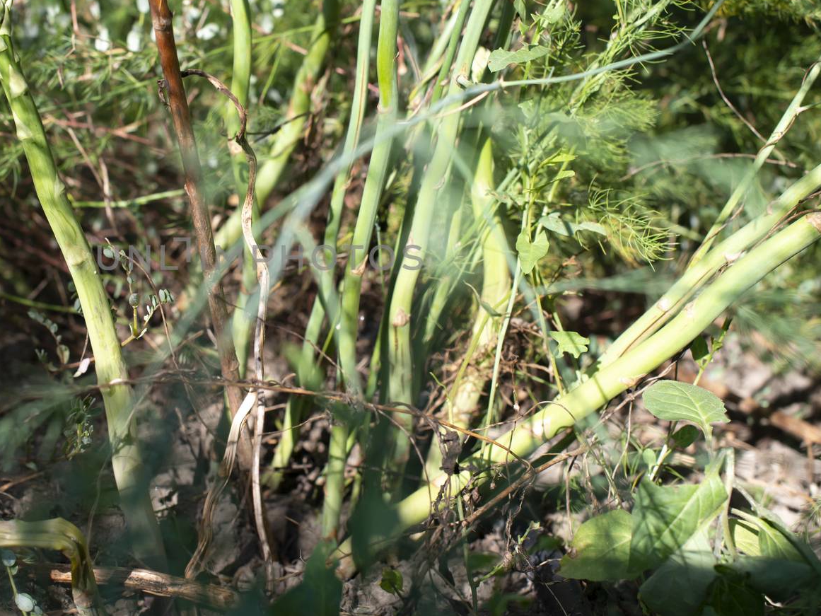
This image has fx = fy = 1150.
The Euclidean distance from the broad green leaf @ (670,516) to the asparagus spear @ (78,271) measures 26.2cm.
